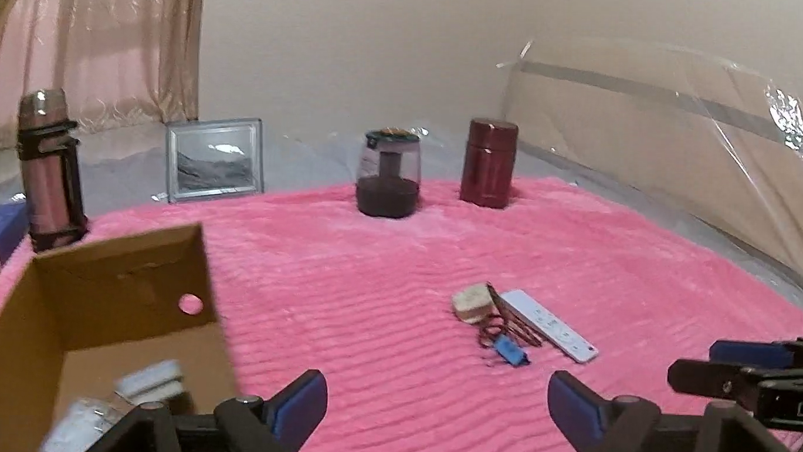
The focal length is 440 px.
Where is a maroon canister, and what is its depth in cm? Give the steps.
Location: (488, 169)
Edges: (464, 160), (514, 167)
Size in the image = sqrt((514 - 464)^2 + (167 - 160)^2) = 50 px
Physical size: about 10.9 cm
Depth = focal length * physical size / size in the image = 440 * 10.9 / 50 = 95.9 cm
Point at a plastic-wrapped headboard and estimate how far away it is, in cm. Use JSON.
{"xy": [714, 145], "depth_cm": 103.3}
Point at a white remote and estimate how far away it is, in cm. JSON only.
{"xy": [548, 324], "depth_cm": 52.6}
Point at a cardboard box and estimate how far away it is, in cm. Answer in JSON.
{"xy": [128, 275], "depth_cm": 37.9}
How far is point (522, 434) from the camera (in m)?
0.373
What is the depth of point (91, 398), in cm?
32.5
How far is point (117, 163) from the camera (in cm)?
100.9
